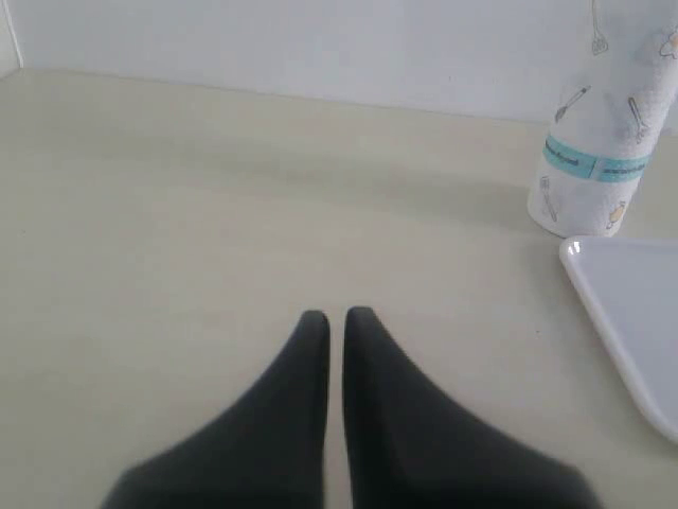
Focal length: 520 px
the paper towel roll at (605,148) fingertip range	14.1 inches
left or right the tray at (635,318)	right
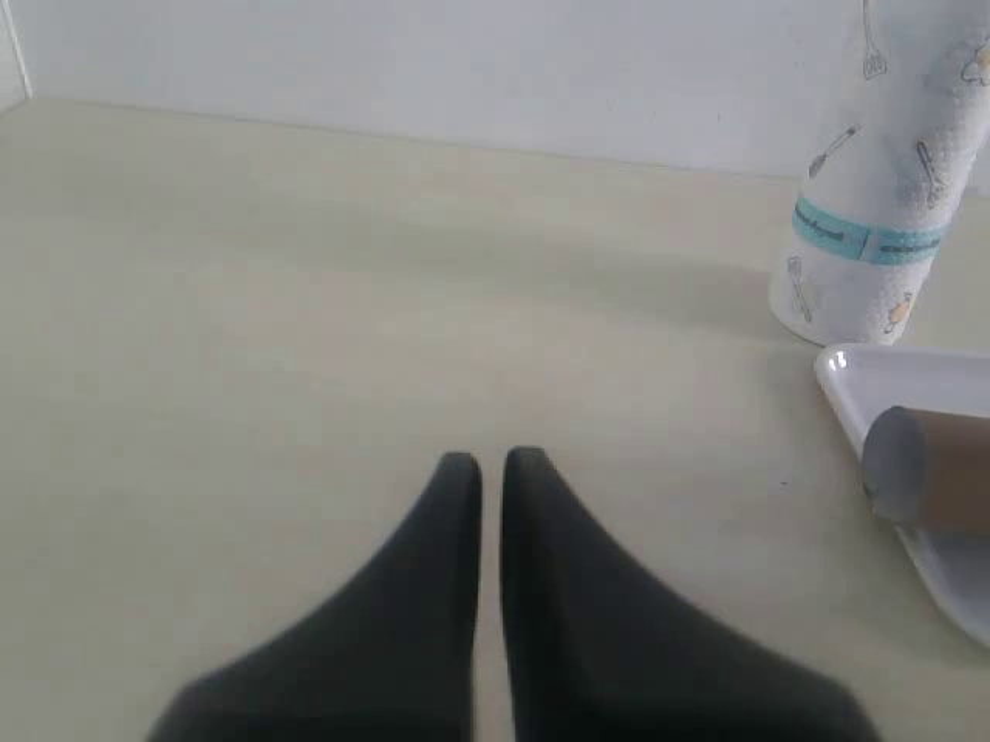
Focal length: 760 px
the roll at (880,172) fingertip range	13.9 inches
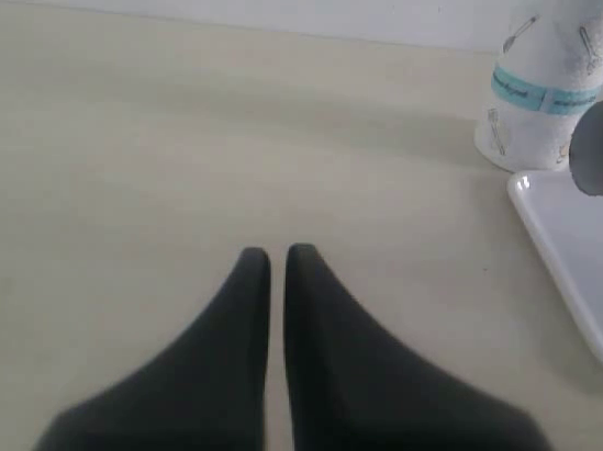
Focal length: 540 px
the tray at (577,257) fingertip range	12.0 inches
